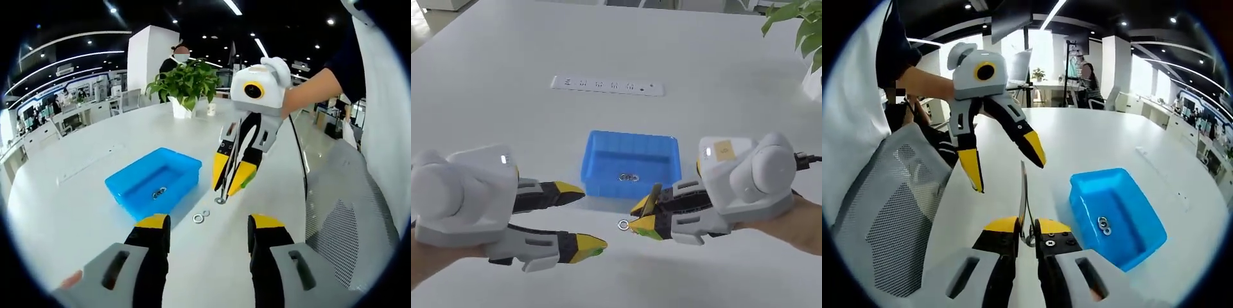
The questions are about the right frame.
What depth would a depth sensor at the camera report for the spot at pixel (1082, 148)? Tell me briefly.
I'd say 37 cm.
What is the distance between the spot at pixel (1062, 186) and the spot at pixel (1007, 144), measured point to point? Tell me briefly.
Best guess: 21 cm.
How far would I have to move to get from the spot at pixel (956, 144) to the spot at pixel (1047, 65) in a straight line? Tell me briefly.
~415 cm
